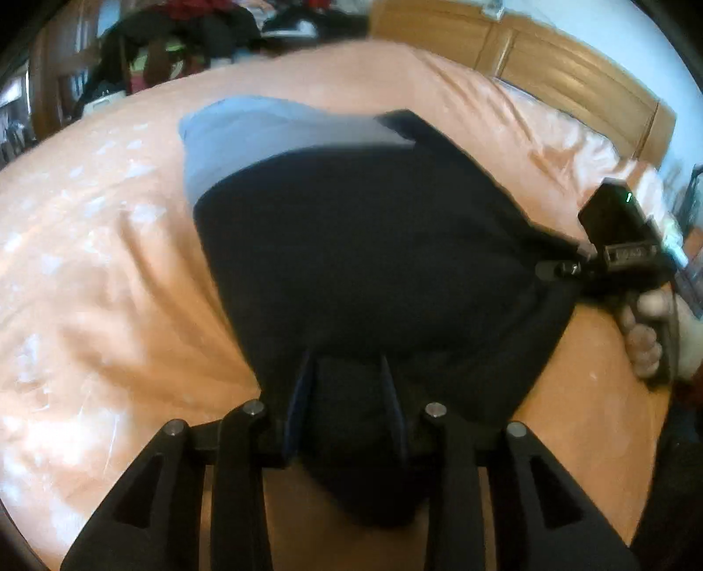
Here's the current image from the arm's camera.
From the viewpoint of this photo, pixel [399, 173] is 21 centimeters away.
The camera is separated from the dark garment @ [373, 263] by 15 centimeters.
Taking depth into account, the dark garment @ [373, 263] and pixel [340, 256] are 2 centimeters apart.
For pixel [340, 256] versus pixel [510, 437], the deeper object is pixel [340, 256].
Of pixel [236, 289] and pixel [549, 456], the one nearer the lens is pixel [549, 456].
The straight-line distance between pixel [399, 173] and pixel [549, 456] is 21 centimeters.
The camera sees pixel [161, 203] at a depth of 18 centimeters.
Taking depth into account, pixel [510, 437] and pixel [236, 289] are 14 centimeters apart.
